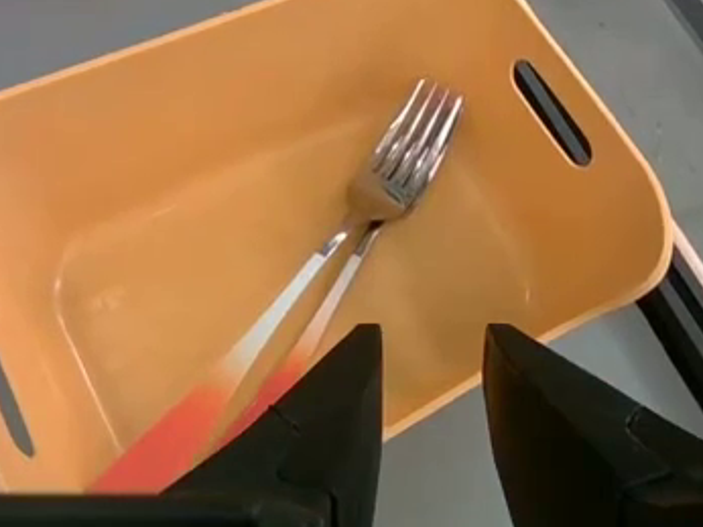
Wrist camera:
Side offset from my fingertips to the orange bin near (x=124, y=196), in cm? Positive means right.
-11.0
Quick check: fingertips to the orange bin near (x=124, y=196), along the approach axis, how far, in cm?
14.6
